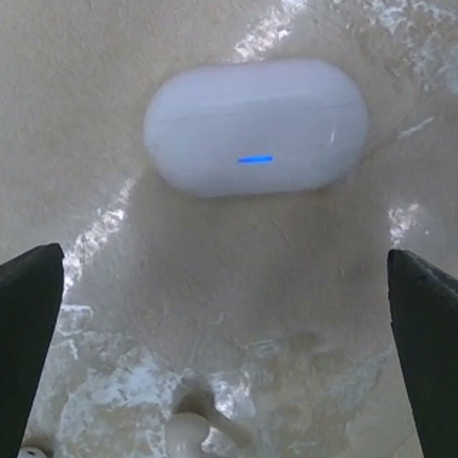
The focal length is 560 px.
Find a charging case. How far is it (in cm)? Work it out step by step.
Location: (265, 125)
Endpoints: (144, 136), (368, 120)
Apparent size = √((368 - 144)² + (136 - 120)²) = 225 px
Actual size ≈ 6.6 cm
Depth = focal length × actual size / apparent size = 560 × 6.6 / 225 = 16.4 cm
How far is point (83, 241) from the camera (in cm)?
19.1
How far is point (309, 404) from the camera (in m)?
0.20
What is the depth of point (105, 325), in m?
0.19
